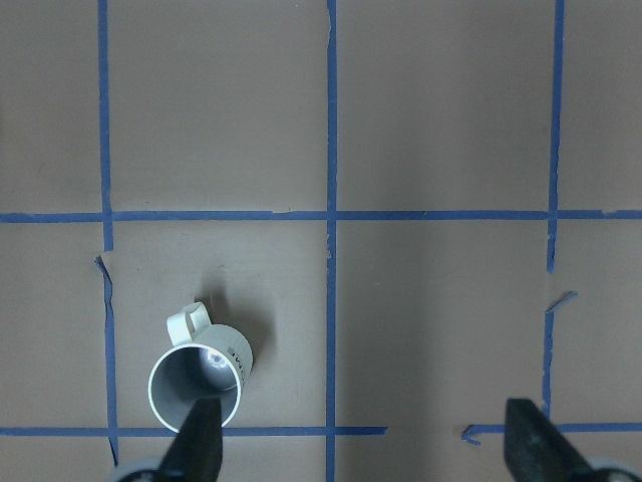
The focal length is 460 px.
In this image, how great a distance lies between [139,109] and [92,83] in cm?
5.6

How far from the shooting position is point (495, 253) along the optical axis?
50.7 cm

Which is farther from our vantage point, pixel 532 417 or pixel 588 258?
pixel 588 258

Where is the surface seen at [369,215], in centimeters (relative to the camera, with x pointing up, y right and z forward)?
(2.7, 4.8, 50.2)

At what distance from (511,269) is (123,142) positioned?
44.0cm

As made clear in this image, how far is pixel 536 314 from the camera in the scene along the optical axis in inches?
20.16

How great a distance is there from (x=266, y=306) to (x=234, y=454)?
17.0cm

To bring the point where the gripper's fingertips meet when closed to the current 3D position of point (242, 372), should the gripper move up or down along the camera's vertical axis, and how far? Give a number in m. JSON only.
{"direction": "down", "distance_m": 0.069}

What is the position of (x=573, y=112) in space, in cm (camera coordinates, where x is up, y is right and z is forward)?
(13.7, 26.7, 49.9)

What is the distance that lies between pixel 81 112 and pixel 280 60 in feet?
0.71

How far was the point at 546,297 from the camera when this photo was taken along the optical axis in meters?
0.51

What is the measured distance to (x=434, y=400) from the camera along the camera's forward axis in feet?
1.69

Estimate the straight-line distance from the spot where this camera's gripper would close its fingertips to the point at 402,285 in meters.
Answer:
0.35

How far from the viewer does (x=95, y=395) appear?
1.672 feet

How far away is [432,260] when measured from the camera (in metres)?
0.51

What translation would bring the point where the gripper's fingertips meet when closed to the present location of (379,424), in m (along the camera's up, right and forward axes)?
(-0.146, 0.049, 0.356)

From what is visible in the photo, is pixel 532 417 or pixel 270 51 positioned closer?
pixel 532 417

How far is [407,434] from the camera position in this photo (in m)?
0.52

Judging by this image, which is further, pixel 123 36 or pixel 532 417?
pixel 123 36

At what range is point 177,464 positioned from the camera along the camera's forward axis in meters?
0.11

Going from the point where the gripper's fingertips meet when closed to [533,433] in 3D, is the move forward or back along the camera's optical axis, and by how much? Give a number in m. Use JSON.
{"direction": "back", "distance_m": 0.034}

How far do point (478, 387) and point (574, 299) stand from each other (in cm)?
14.3

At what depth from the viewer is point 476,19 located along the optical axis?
491 millimetres

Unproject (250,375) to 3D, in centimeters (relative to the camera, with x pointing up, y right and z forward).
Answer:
(-14.8, -8.3, 51.1)

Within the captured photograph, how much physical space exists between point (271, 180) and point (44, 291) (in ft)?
0.90
